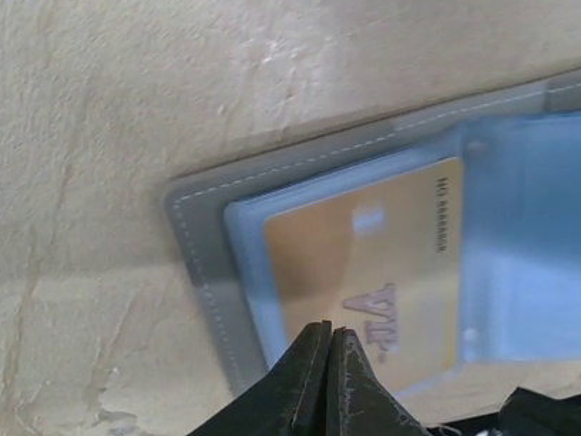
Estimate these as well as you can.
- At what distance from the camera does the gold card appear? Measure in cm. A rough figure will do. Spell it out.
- Sixteen centimetres.
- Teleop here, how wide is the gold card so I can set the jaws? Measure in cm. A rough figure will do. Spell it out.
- Five centimetres.
